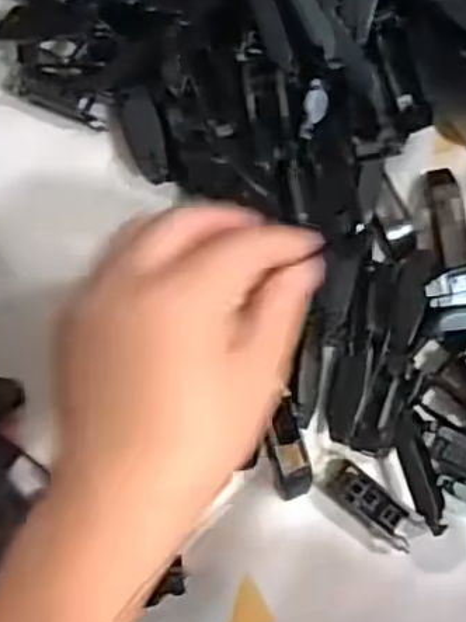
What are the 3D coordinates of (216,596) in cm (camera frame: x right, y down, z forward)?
(-0.6, 13.0, 37.0)

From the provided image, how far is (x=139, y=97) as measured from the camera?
0.385m

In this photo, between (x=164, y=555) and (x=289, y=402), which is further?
(x=289, y=402)

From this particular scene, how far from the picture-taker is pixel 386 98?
1.200 feet

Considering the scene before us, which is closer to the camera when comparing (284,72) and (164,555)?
(164,555)

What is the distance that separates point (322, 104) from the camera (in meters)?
0.365

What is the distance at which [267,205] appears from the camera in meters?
0.370

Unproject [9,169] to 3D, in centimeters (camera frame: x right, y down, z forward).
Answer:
(-10.6, -6.8, 40.5)

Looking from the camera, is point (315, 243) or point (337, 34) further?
point (337, 34)

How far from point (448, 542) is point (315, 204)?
0.171 metres

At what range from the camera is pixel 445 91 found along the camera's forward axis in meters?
0.370

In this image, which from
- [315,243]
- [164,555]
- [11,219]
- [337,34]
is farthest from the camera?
[11,219]

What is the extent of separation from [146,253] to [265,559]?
0.559ft

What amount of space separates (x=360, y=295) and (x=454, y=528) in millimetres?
119

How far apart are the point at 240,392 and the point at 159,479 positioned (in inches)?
1.50

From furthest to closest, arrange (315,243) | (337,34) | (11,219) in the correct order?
(11,219) → (337,34) → (315,243)

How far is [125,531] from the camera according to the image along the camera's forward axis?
0.261 meters

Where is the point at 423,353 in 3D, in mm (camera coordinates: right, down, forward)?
(93, 21, 379)

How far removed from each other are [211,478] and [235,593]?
4.90 inches

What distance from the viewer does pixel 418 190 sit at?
38.3 cm

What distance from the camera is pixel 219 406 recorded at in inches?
10.43

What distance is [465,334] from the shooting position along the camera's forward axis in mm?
368

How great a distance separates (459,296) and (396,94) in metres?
0.100
